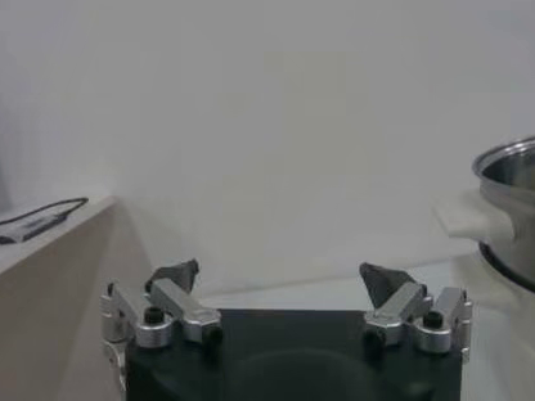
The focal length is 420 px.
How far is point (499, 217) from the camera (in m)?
0.312
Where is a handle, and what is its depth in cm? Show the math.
Location: (471, 219)
Opposite edges: (434, 208), (511, 222)
Apparent size = sqrt((511 - 434)^2 + (222 - 208)^2) = 78 px
True size: about 6.3 cm
Distance = focal length * true size / apparent size = 420 * 6.3 / 78 = 33.9 cm
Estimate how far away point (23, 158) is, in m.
0.733
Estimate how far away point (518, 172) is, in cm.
41.3
